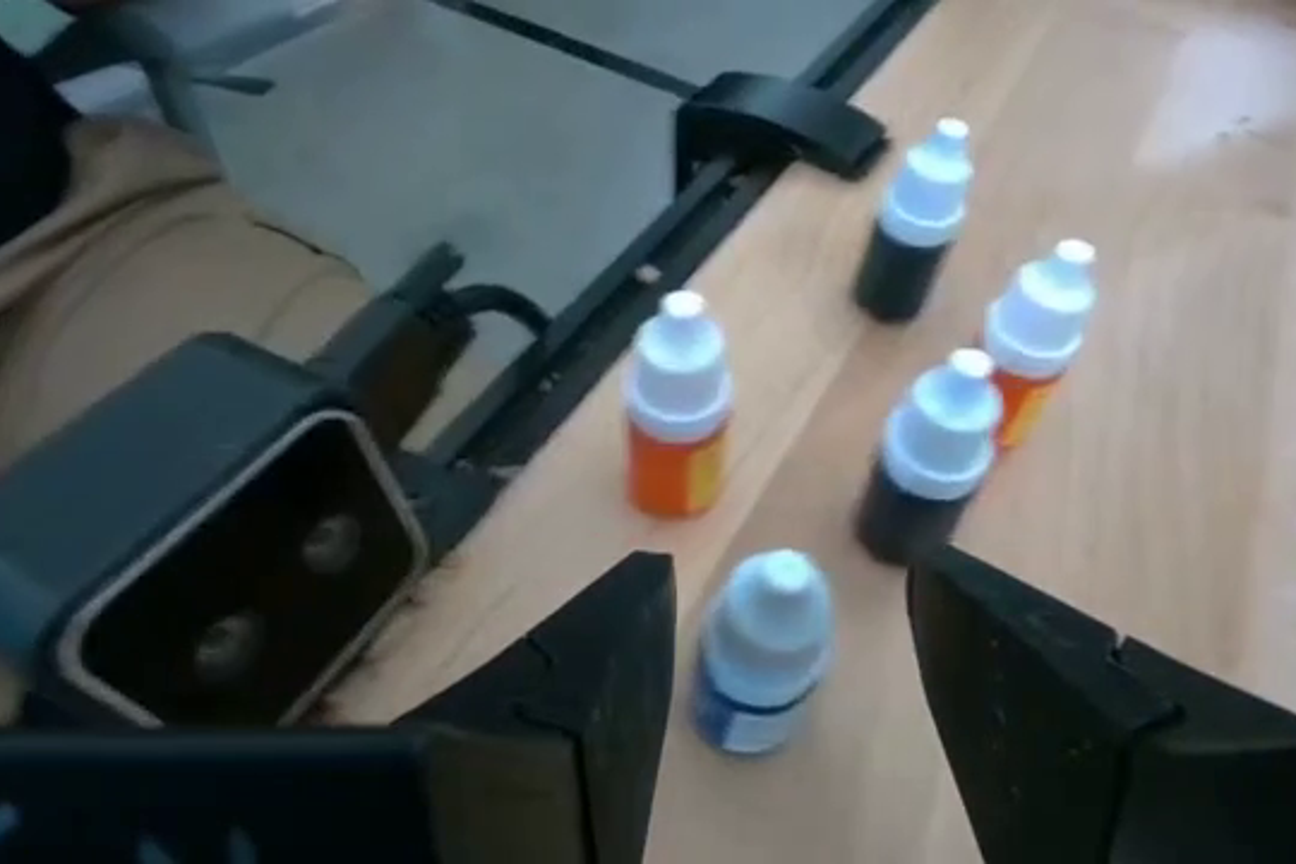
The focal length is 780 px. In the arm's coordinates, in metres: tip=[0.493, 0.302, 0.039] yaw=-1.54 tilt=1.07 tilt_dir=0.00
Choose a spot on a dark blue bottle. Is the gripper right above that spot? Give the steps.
Dark blue bottle: at (759, 654)
Spot straight below the gripper: (795, 566)
Offset right in the image ≈ -0.005 m
Offset up in the image ≈ -0.013 m
Image right, in the arm's axes = (cos(yaw), sin(yaw)) = (cos(-1.54), sin(-1.54)) = (0.031, -1.000)
Image up, in the arm's axes = (-sin(yaw), cos(yaw)) = (1.000, 0.031)
Move = offset right × image right + offset up × image up = -0.005 × (0.031, -1.000) + (-0.013) × (1.000, 0.031) = (-0.013, 0.005) m
Goal = tip + move = (0.493, 0.302) + (-0.013, 0.005) = (0.480, 0.307) m
Distance to move = √((-0.013)² + 0.005²) = 0.014 m
Lined up (within 0.02 m)? 0.014 < 0.02, so yes
